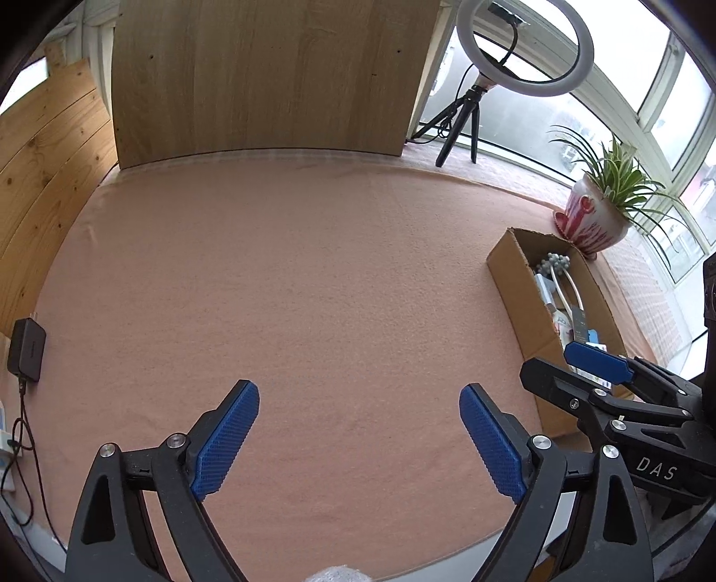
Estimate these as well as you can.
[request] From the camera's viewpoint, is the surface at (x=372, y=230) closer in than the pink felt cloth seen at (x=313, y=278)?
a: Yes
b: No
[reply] b
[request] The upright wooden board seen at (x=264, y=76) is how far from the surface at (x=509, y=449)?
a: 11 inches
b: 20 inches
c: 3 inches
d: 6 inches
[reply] b
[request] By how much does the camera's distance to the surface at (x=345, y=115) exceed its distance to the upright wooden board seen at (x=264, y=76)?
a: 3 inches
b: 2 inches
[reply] a
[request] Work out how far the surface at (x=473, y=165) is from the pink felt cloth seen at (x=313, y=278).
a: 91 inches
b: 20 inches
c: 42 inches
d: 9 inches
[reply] b
